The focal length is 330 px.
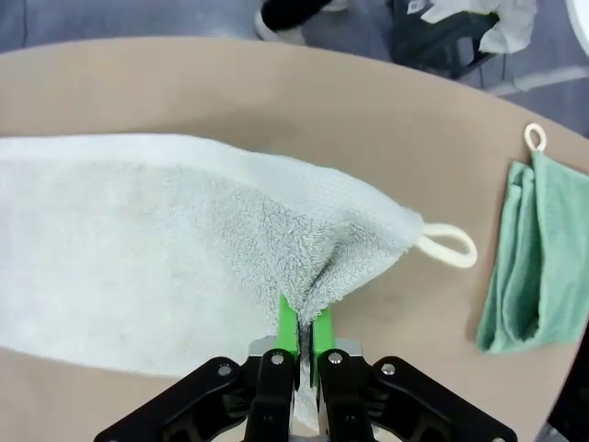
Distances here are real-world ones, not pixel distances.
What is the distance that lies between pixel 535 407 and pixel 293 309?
0.434 m

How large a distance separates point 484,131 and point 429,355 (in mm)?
202

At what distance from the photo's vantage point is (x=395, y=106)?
0.228 m

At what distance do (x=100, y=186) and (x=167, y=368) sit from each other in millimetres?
149

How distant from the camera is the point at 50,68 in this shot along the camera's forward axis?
0.606 ft

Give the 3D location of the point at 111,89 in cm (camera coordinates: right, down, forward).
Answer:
(-13.0, -9.8, 19.7)

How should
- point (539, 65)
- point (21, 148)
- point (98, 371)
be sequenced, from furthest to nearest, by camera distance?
1. point (539, 65)
2. point (98, 371)
3. point (21, 148)

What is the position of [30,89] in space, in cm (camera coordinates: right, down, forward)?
(-20.7, -10.8, 18.4)

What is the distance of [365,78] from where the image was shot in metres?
0.221

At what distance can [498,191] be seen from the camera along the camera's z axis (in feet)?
0.826

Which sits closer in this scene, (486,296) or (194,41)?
(194,41)

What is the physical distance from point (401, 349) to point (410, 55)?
1061 millimetres

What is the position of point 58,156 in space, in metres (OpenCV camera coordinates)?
(-0.173, -0.053, 0.197)

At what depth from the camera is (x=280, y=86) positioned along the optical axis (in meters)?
0.214

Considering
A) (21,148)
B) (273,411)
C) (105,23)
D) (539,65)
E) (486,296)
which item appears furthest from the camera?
(539,65)

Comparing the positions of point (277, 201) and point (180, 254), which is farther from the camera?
point (180, 254)

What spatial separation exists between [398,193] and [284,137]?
0.092 metres

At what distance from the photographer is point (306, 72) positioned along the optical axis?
21.5 cm

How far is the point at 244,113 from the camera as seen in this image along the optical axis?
21.4 cm

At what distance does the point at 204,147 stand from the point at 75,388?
0.795 ft

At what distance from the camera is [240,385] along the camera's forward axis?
9.7cm

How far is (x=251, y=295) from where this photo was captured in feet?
0.769

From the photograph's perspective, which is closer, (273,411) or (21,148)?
(273,411)
